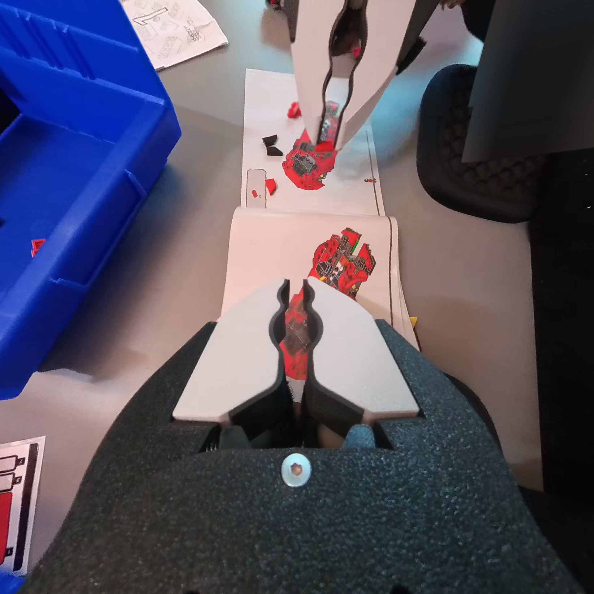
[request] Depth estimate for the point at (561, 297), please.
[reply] 18.8 centimetres
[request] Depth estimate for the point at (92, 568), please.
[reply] 3.9 centimetres
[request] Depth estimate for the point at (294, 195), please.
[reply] 21.9 centimetres
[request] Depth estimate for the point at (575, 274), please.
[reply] 18.2 centimetres
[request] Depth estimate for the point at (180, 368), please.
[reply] 7.7 centimetres
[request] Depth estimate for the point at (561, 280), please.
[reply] 19.1 centimetres
